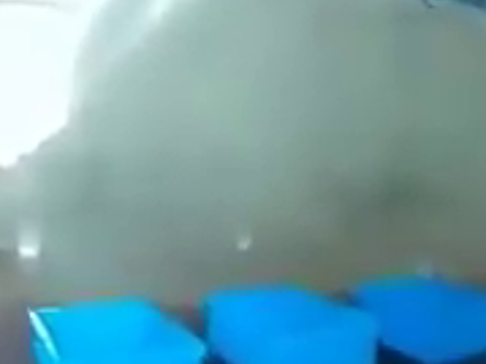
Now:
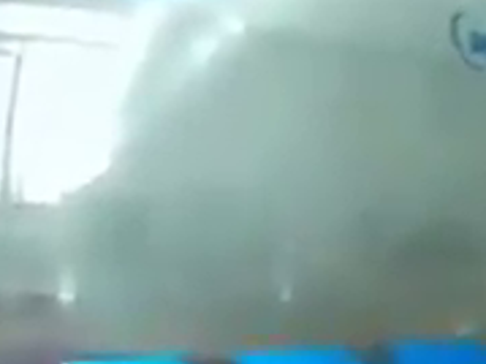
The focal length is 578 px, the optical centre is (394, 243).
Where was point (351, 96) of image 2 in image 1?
[311, 40]
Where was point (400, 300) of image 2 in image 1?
[363, 243]
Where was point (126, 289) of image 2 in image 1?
[89, 240]
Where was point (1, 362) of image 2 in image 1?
out of view
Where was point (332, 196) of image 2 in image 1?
[293, 141]
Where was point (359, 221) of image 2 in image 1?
[320, 165]
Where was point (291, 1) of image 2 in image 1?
out of view
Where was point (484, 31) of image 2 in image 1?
out of view
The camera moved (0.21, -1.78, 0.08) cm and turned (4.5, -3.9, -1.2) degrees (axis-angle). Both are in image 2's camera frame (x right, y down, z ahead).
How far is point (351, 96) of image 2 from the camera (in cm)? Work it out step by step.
Same point in image 1: (311, 40)
Lens distortion: too large to triangulate
Depth ~ 84.9 cm
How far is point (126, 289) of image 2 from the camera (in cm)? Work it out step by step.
Same point in image 1: (89, 240)
Lens distortion: too large to triangulate
Depth ~ 69.6 cm
